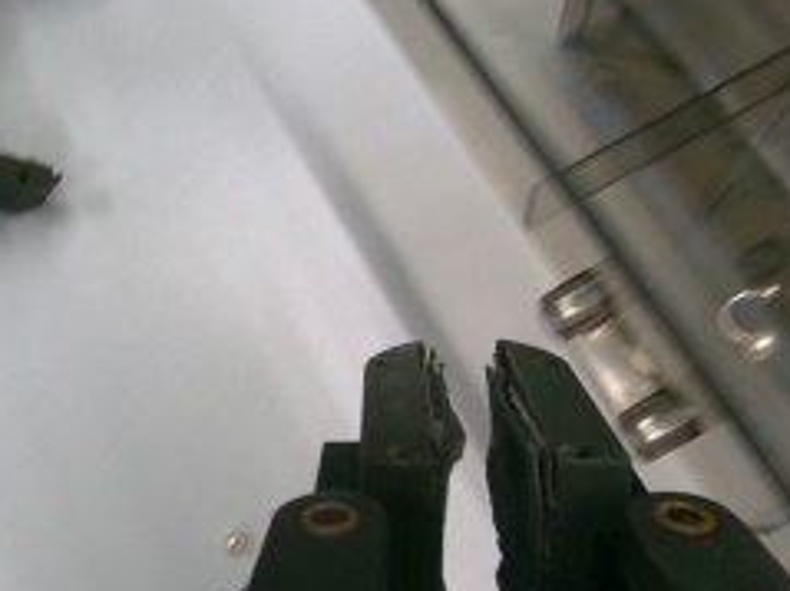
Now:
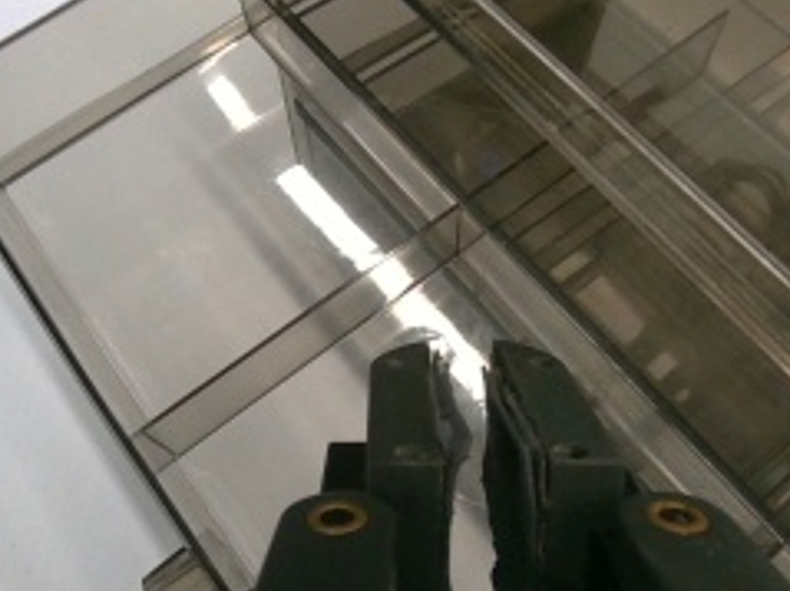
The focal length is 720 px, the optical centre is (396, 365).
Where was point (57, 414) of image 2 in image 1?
[329, 228]
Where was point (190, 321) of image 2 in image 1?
[449, 163]
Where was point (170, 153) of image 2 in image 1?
hidden
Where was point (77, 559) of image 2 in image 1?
[344, 352]
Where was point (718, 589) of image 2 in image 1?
on the gripper
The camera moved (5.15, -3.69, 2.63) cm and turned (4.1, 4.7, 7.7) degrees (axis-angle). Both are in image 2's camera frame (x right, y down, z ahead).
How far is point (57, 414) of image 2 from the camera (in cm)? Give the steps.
Match in image 1: (329, 228)
Lens distortion: small
With the camera's turn undone = (329, 228) rotated by (-4.1, -4.7, -7.7) degrees = (256, 293)
Shift in x = 256 - 57 = 199 px
Pixels from centre = 256 - 396 = -140 px
Depth = (focal length * move right - pixels from centre * move ahead) / shift = (720 * 5.15 - (-140) * 2.63) / 199 = (3708 - (-368.2)) / 199 = 4076.2 / 199 = 20.5 cm
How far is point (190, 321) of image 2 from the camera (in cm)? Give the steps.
Match in image 1: (449, 163)
Lens distortion: small
With the camera's turn undone = (449, 163) rotated by (-4.1, -4.7, -7.7) degrees = (366, 216)
Shift in x = 366 - 190 = 176 px
Pixels from centre = 366 - 396 = -30 px
Depth = (focal length * move right - pixels from centre * move ahead) / shift = (720 * 5.15 - (-30) * 2.63) / 176 = (3708 - (-78.9)) / 176 = 3786.9 / 176 = 21.5 cm
